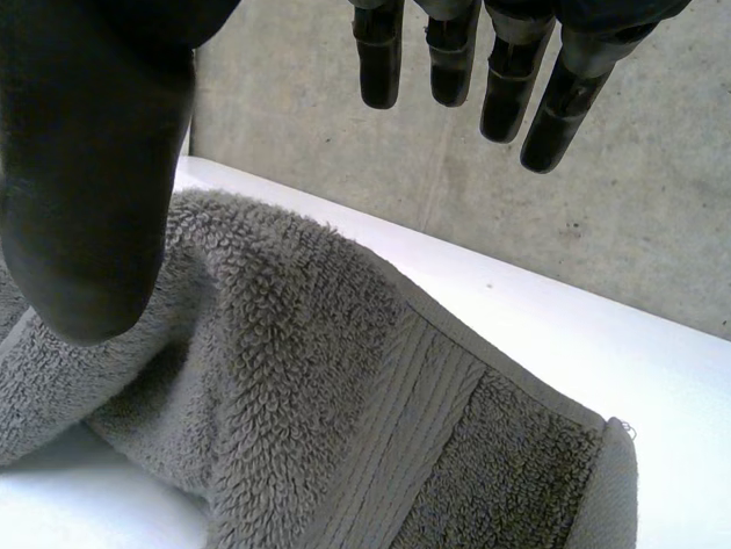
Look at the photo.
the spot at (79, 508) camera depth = 20.8 cm
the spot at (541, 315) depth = 50.1 cm
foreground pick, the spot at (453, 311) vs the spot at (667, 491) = The spot at (667, 491)
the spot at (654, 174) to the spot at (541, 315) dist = 22.2 cm
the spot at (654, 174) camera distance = 53.5 cm
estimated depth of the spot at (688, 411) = 38.1 cm
